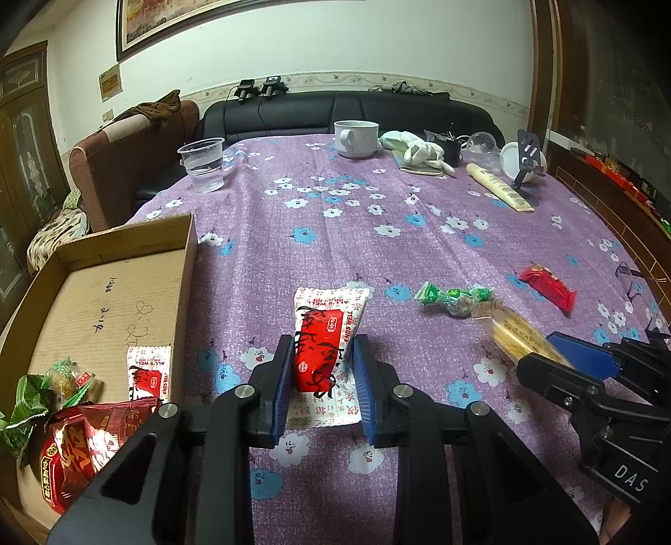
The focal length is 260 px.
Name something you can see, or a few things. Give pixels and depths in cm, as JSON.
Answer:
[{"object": "white cloth", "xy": [414, 146], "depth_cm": 39.3}, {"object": "open cardboard box", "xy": [105, 302], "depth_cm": 17.7}, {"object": "cream tube", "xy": [498, 186], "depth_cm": 33.4}, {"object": "white mug", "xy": [357, 138], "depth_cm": 41.7}, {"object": "phone stand", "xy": [528, 159], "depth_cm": 31.5}, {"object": "black sofa", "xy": [357, 111], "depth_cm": 119.9}]

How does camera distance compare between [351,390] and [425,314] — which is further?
[425,314]

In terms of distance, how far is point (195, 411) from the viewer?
0.070 m

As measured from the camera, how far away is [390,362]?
0.152 m

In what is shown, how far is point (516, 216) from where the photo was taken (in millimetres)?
290

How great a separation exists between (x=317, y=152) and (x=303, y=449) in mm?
502

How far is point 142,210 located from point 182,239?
0.556 ft

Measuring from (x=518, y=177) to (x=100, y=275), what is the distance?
0.650 meters

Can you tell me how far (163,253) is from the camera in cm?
23.3

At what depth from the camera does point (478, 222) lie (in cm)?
27.2

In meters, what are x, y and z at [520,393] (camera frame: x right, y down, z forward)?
(0.132, 0.079, 0.122)

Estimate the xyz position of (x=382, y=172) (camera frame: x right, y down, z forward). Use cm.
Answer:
(9.7, -16.6, 39.0)

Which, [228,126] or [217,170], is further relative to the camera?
[228,126]

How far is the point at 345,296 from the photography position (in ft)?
0.426

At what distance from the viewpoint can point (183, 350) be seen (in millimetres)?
141

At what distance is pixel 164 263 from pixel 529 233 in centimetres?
43.3

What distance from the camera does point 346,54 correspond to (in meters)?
1.149

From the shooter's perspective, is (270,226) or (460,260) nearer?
(460,260)
